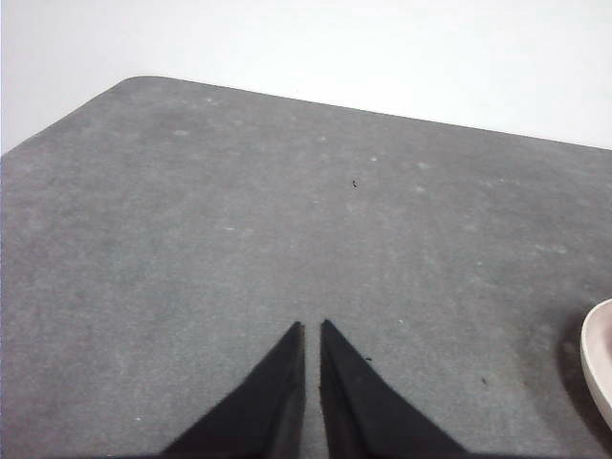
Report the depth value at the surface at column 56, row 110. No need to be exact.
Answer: Roughly 72 centimeters
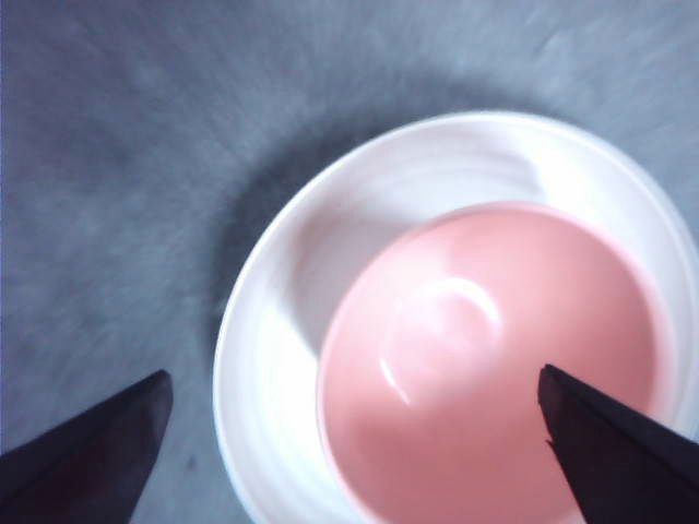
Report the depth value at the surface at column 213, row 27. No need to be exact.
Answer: Roughly 19 centimeters
